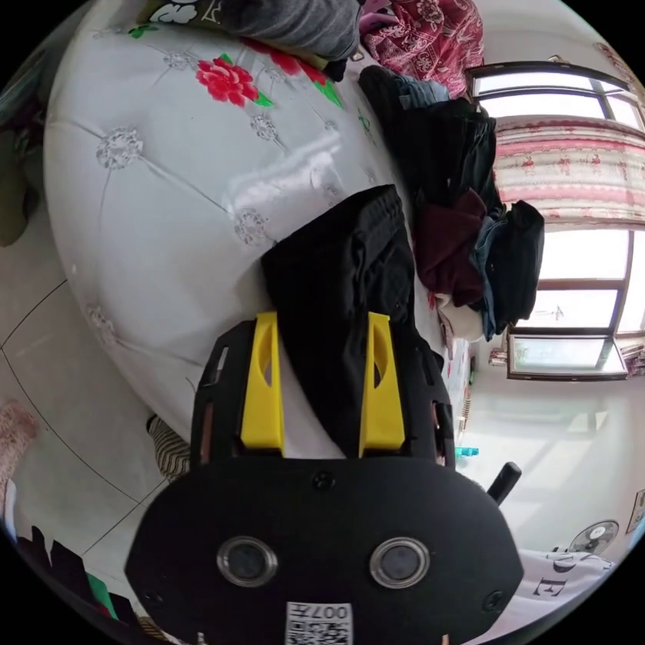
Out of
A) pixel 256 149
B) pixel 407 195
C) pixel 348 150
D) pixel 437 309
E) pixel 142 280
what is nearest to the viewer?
pixel 142 280

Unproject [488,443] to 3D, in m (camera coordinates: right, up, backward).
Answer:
(1.448, -1.088, -1.381)

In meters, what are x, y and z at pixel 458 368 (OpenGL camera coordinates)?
(0.770, -0.270, -1.065)

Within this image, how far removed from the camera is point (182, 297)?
112 mm

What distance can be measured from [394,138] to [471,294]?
1.374ft

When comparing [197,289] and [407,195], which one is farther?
[407,195]

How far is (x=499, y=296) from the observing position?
469 millimetres

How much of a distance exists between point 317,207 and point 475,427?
226.6 cm

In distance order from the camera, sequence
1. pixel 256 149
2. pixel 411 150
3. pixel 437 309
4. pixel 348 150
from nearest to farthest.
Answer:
pixel 256 149 < pixel 348 150 < pixel 411 150 < pixel 437 309

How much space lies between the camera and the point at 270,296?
0.158 m

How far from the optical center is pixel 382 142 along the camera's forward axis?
1.086 ft

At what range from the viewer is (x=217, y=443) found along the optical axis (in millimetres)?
61

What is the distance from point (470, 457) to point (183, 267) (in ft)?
7.335

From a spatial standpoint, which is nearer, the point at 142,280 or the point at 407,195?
the point at 142,280

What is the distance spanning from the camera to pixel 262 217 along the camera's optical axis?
0.152m

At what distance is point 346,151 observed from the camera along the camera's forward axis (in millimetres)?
240

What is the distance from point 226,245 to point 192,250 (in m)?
0.024

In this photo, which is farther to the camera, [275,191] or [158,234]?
[275,191]

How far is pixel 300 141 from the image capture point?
17.9cm

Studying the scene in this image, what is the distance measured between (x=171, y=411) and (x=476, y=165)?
0.610 metres

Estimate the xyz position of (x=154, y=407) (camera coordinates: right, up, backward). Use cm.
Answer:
(-10.5, -5.4, -10.6)

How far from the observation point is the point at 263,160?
0.487ft

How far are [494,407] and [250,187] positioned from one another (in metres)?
2.405
